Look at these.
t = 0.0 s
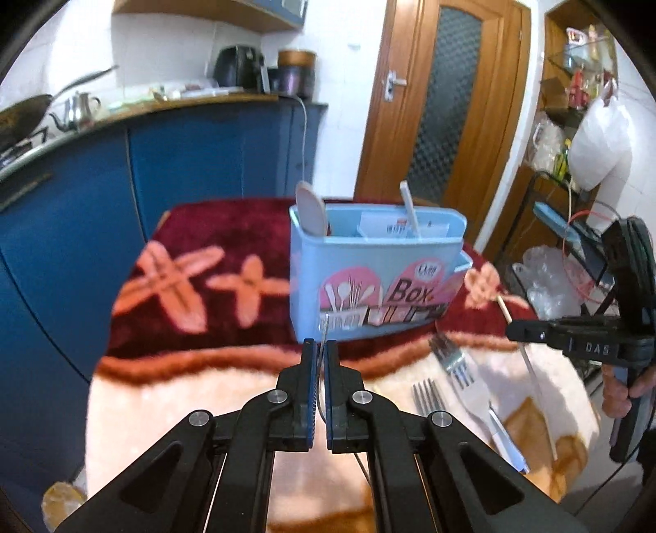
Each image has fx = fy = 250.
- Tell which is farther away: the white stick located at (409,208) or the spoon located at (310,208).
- the white stick
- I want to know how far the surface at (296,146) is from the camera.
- 120.8 centimetres
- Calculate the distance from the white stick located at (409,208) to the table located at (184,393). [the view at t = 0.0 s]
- 26.6 centimetres
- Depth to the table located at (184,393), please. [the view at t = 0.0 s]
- 16.9 centimetres
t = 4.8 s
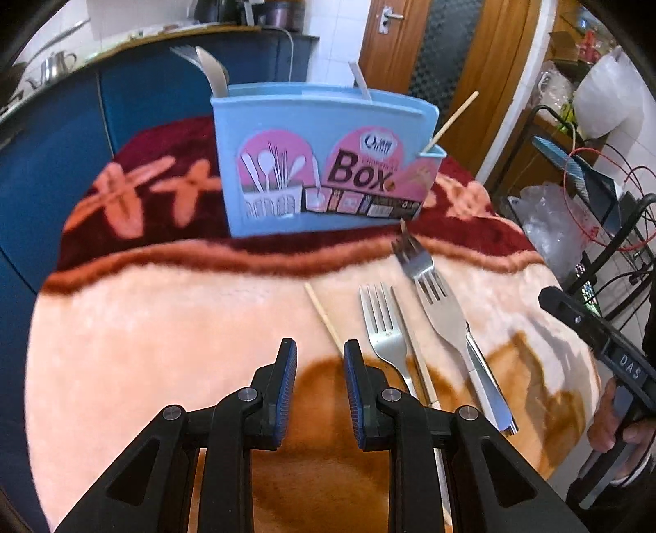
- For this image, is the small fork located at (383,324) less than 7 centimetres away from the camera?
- nope
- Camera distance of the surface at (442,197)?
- 29.5 centimetres
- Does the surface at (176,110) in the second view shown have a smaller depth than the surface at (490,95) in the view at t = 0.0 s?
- yep
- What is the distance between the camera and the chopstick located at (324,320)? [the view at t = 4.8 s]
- 15.8 centimetres
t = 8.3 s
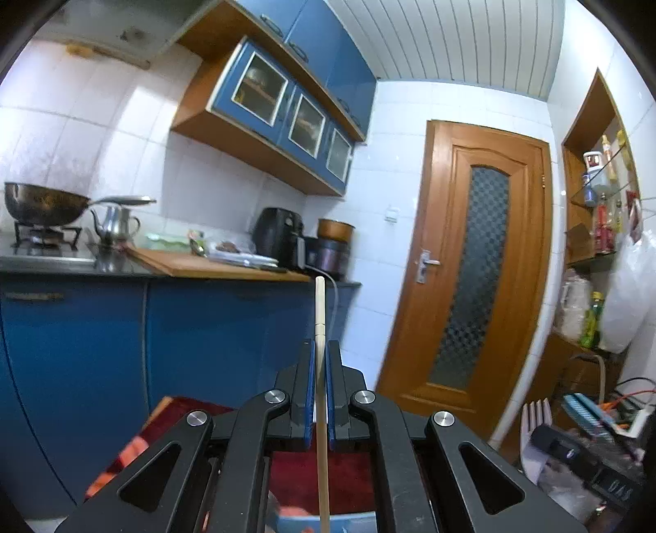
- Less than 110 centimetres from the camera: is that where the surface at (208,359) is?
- yep
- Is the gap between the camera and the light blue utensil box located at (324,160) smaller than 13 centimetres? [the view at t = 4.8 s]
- nope
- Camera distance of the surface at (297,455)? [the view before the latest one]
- 11.1 centimetres
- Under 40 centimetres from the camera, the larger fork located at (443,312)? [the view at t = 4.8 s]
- yep
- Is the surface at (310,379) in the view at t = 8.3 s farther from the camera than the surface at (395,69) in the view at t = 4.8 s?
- nope
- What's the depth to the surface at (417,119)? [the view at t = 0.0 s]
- 110.7 centimetres
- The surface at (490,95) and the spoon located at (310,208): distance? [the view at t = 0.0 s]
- 152.8 centimetres
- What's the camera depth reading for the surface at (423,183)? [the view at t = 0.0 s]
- 133.6 centimetres
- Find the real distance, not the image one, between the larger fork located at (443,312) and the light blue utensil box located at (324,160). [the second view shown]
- 13.4 centimetres
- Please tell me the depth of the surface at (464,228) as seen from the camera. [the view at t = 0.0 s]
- 24.9 centimetres
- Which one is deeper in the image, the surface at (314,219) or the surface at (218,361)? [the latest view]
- the surface at (314,219)
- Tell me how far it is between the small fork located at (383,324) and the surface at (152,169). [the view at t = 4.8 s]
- 31.0 centimetres
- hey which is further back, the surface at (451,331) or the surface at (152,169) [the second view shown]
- the surface at (152,169)
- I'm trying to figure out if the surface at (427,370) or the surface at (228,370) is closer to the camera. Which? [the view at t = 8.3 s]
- the surface at (228,370)
